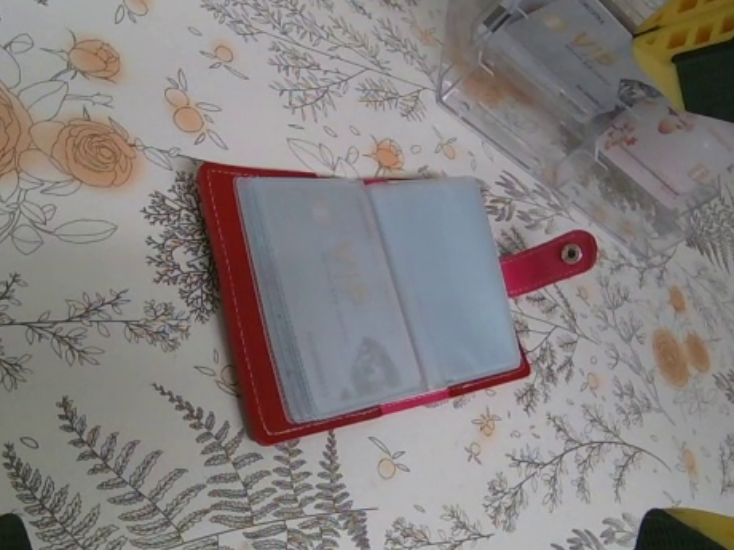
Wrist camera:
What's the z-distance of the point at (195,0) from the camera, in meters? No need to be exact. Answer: 0.27 m
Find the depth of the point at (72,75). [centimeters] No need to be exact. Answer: 22 cm
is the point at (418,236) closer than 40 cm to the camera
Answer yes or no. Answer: yes
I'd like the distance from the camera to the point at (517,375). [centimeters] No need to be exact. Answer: 30 cm
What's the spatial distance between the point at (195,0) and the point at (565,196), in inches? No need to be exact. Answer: 10 in
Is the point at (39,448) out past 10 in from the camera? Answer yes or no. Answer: no
